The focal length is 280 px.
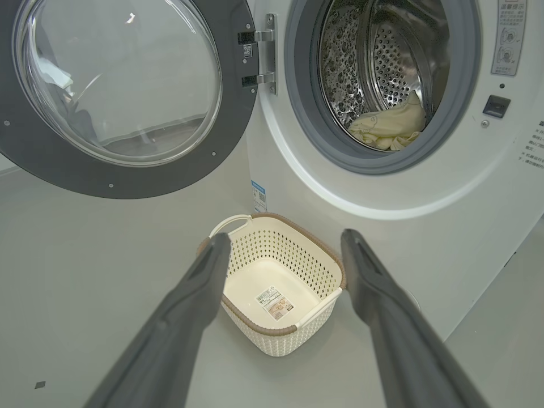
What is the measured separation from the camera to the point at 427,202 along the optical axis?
408mm

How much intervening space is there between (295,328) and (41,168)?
0.469m

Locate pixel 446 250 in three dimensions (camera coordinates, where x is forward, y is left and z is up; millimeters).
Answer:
(403, -258, -68)

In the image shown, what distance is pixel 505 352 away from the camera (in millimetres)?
528

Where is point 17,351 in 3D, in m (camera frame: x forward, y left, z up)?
(0.593, 0.531, -0.308)

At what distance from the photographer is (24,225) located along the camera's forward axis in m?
0.902

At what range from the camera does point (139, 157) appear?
0.482m

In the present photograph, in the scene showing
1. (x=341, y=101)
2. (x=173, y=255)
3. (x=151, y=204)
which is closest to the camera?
(x=341, y=101)

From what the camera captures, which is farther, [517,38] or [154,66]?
[154,66]

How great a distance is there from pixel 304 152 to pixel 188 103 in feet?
0.792

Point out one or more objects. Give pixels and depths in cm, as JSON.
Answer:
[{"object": "steel drum", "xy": [378, 56], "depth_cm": 65.3}]

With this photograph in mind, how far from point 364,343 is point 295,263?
0.223m

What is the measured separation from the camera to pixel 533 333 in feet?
1.812

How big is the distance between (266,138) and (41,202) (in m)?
0.869

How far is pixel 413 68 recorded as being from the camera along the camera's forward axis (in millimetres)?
644

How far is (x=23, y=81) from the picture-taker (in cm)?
38.1

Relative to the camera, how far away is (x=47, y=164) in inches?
17.92

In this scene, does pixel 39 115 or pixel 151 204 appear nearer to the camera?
pixel 39 115
